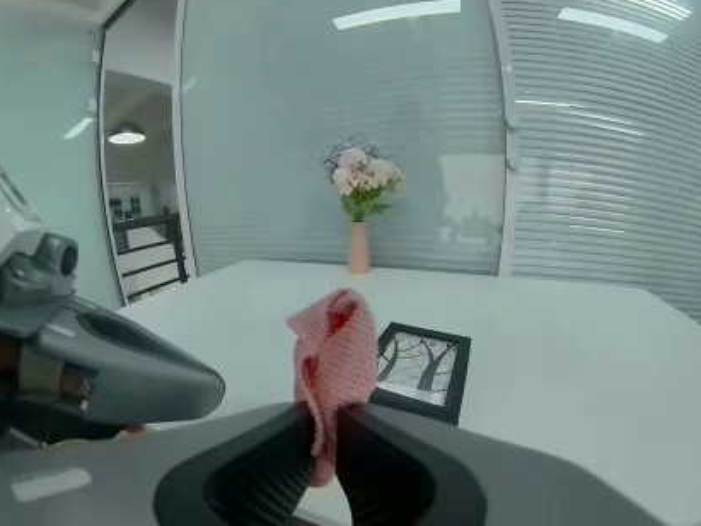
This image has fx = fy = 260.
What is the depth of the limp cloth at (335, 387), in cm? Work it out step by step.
Actual size ≈ 3.4 cm
Opposite edges: (296, 392), (376, 383)
Apparent size = √((376 - 296)² + (392 - 383)²) = 81 px
Distance from the camera = focal length · actual size / apparent size = 260 · 3.4 / 81 = 10.9 cm
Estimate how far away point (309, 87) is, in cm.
64.0
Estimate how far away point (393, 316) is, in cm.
40.8
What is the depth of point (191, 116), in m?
0.832
